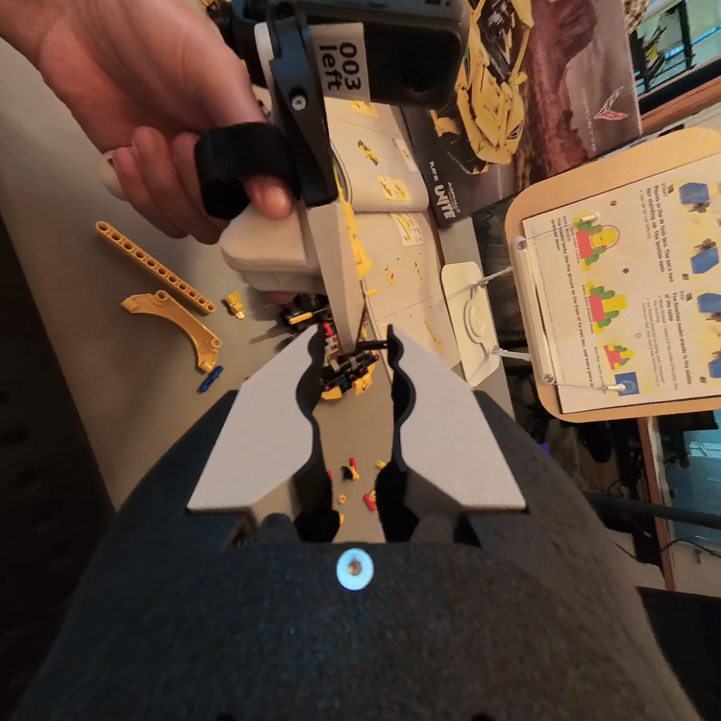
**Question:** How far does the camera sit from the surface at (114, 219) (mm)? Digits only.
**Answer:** 212

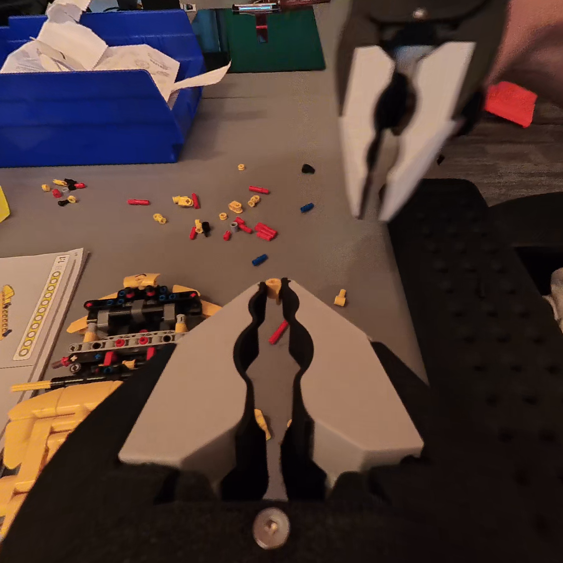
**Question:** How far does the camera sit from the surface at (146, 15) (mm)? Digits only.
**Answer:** 461

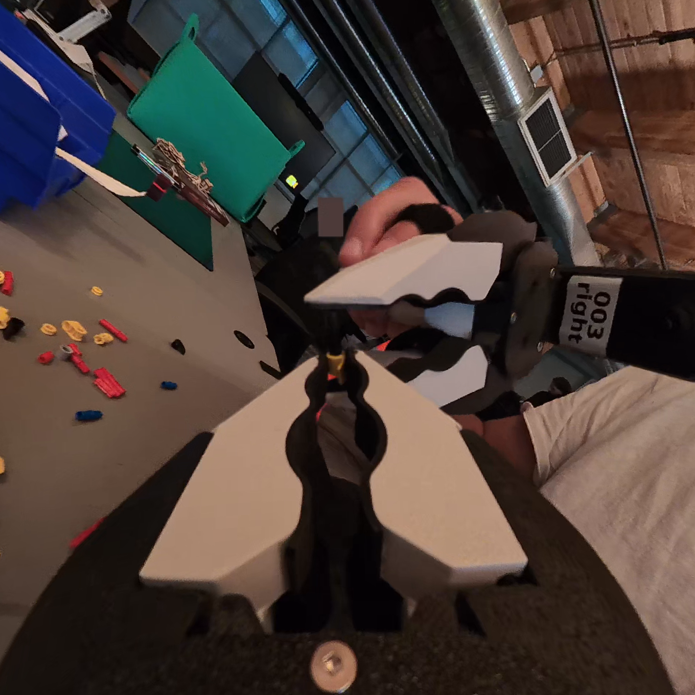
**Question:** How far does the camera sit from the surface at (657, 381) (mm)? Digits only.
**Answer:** 329

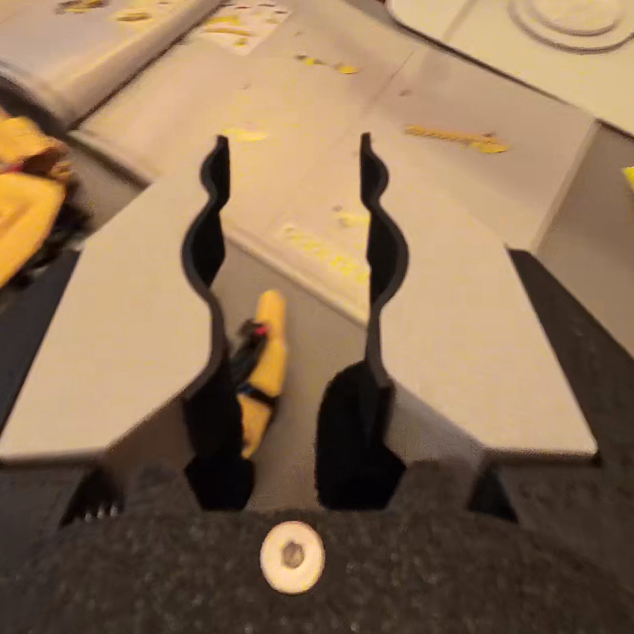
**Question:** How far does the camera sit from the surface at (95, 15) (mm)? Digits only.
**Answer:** 305

